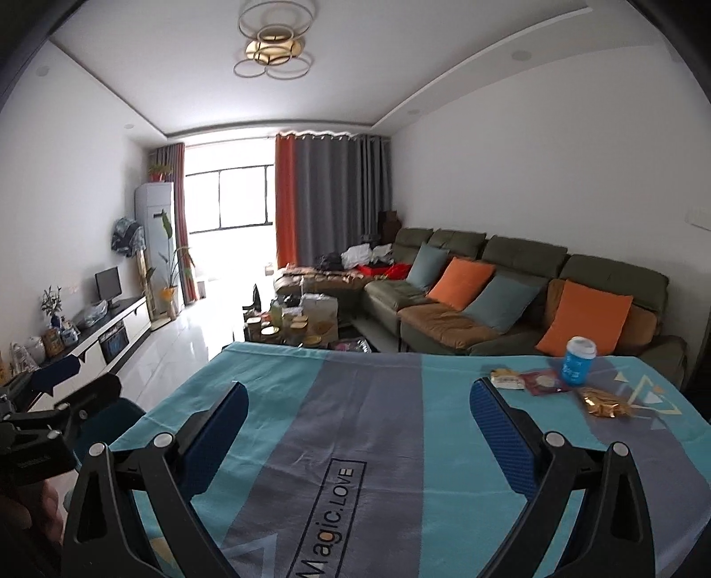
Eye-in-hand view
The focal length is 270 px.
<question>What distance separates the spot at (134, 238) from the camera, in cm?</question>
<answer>224.1 cm</answer>
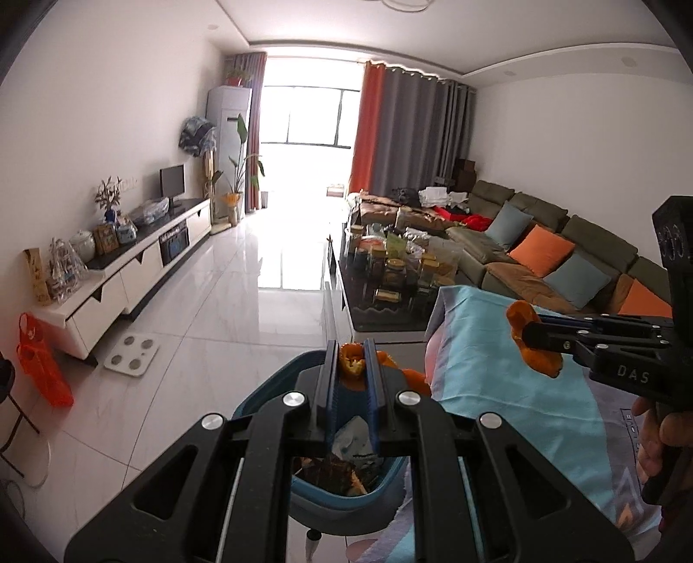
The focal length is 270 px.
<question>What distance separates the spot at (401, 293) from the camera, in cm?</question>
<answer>111.1 cm</answer>
